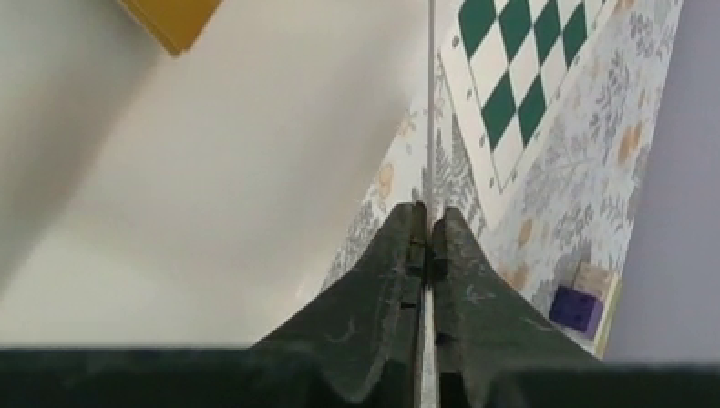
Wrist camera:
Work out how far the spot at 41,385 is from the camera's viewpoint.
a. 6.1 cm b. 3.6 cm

b. 3.6 cm

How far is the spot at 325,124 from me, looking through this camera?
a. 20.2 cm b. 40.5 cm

a. 20.2 cm

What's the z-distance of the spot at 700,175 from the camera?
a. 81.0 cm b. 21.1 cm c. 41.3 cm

a. 81.0 cm

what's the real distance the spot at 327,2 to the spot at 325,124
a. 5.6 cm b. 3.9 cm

b. 3.9 cm

